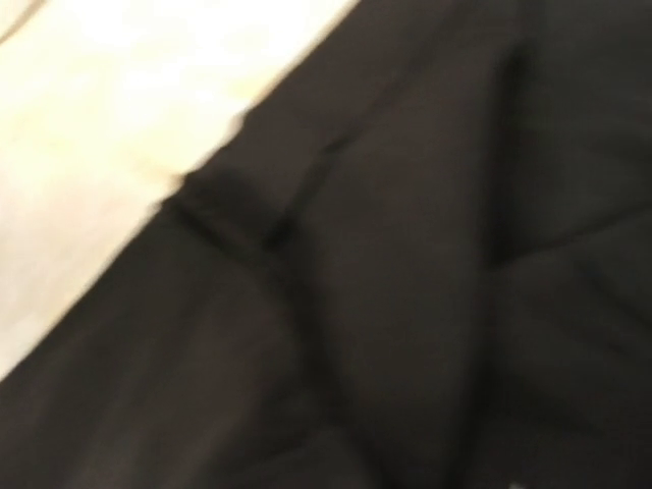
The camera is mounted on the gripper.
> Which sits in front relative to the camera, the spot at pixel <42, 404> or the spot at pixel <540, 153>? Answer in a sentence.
The spot at pixel <540, 153> is closest.
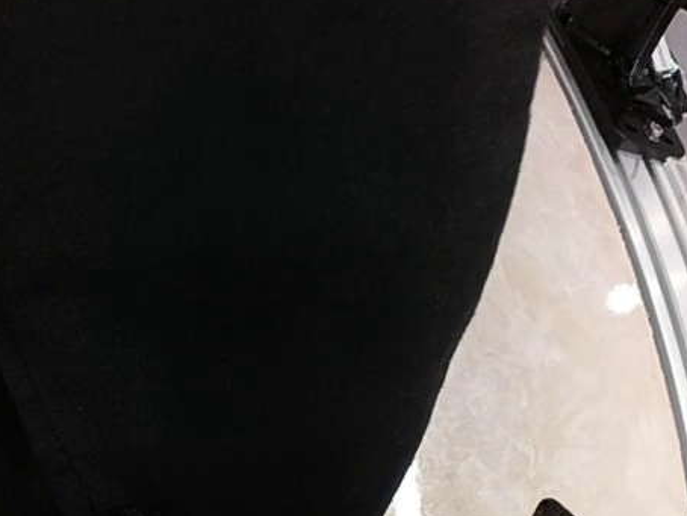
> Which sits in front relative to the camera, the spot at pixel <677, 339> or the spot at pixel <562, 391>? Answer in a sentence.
The spot at pixel <562, 391> is closest.
